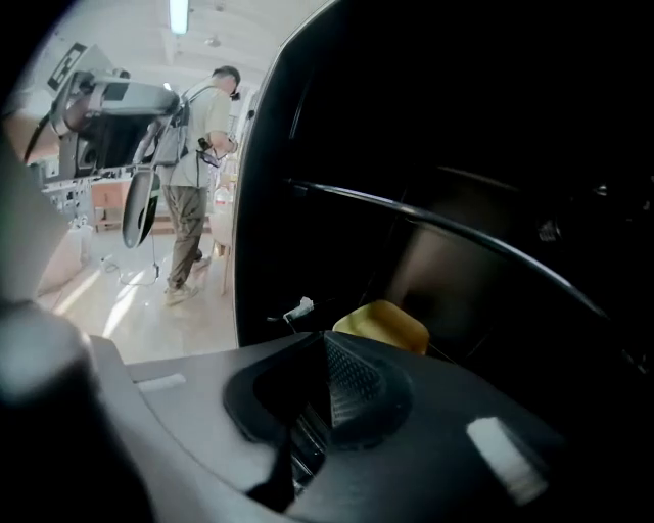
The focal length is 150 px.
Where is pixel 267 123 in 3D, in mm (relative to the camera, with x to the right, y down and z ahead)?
(-54, -126, 114)

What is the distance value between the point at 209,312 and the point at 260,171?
1.063 meters

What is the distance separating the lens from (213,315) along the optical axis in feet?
2.692

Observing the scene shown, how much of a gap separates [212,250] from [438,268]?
1.872 m

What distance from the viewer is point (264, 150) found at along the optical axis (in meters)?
0.126

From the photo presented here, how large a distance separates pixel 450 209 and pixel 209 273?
154.1cm

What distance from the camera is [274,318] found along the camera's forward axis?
0.226 meters

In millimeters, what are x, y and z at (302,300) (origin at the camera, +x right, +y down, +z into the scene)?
(-35, 72, 248)

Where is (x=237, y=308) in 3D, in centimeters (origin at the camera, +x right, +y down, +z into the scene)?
(-11.3, 6.8, 18.0)

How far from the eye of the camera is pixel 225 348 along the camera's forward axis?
666 millimetres

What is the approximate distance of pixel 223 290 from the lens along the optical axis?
1002 mm

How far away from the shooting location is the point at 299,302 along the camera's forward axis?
0.247 m

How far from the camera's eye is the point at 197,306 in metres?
0.827

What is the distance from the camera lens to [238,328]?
19.2 cm

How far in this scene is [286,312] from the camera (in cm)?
23.7
